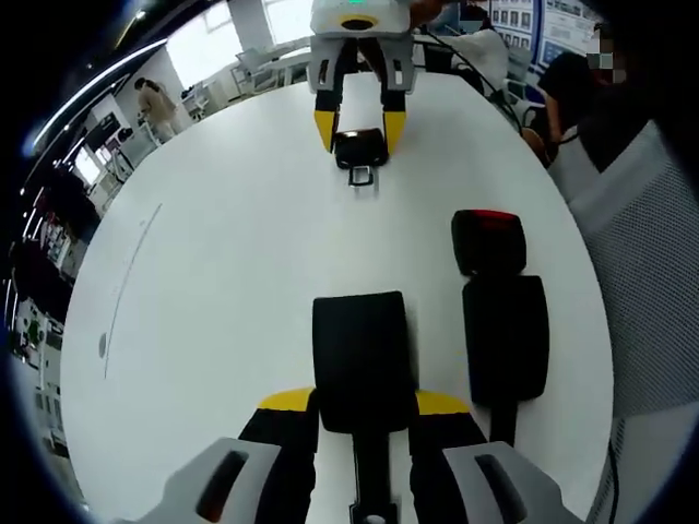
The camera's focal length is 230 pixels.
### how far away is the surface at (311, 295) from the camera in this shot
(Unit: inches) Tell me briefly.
6.4 in, roughly.

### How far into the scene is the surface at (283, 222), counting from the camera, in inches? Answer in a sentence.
The camera is 7.8 in from the surface at (283, 222).

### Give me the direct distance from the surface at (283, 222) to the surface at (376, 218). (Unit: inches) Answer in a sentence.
That's roughly 3.3 in.

